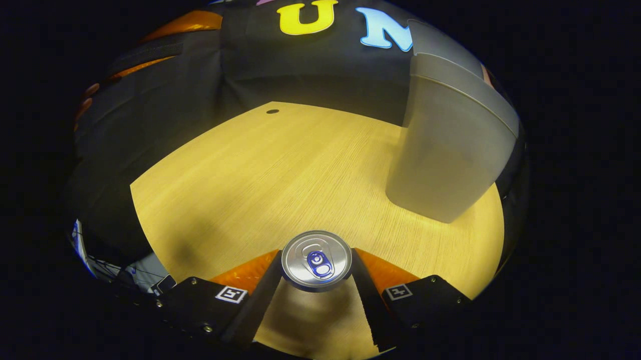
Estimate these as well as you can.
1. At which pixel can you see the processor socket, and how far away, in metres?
No processor socket in this image.
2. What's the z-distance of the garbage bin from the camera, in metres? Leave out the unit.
0.155
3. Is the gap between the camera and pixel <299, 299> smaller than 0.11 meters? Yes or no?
No.
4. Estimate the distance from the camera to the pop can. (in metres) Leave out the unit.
0.118
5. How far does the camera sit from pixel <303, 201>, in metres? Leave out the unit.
0.262
